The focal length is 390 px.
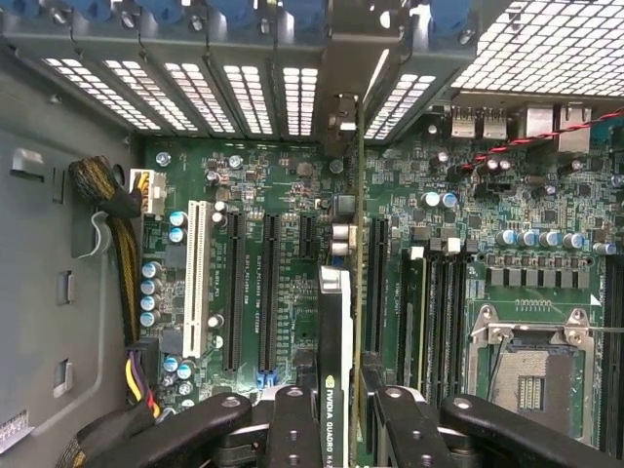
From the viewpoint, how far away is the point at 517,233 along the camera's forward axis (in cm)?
22.7

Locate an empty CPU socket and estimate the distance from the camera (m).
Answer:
(531,366), 0.226 m

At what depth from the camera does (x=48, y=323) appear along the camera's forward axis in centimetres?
15.1

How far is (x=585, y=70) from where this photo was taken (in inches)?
6.54

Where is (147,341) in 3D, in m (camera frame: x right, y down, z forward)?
(-0.092, 0.058, 0.215)

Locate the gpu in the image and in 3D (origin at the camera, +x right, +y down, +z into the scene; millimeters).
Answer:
[334, 331], at (9, 33, 137)

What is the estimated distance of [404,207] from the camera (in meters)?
0.226

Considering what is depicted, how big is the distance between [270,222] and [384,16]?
0.439 ft

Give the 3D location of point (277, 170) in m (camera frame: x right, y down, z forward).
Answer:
(-0.020, -0.040, 0.224)

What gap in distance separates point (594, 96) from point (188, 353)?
25.0 centimetres

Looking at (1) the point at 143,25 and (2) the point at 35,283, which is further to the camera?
(2) the point at 35,283

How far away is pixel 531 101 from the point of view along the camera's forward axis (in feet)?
0.643

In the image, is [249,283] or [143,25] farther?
[249,283]

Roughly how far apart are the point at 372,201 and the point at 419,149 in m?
0.041

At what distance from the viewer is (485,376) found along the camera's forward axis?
0.225 metres

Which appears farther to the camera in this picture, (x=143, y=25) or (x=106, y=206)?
(x=106, y=206)

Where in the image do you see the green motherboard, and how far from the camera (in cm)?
[282,185], 22.4 cm

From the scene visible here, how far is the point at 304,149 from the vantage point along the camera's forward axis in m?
0.225

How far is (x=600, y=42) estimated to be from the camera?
0.143 meters

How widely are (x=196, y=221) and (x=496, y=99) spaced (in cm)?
17.2
